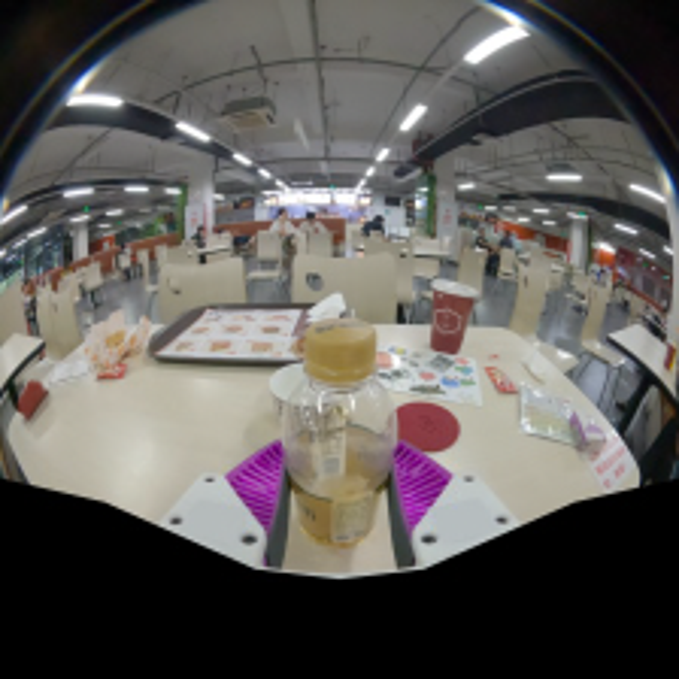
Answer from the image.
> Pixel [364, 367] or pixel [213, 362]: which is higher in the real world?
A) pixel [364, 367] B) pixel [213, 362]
A)
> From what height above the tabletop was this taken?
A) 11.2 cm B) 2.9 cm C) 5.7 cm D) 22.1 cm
D)
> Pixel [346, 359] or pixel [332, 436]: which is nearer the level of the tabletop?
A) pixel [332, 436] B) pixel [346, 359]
A)
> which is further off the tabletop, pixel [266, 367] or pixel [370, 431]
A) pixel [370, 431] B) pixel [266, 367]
A)
